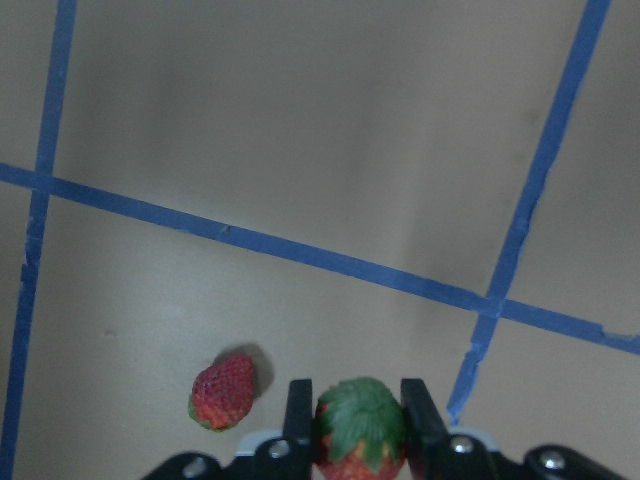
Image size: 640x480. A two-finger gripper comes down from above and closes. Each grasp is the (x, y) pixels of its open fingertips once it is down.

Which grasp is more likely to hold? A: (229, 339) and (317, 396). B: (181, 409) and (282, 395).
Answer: B

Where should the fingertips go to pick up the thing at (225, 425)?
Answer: [[184, 360], [271, 413]]

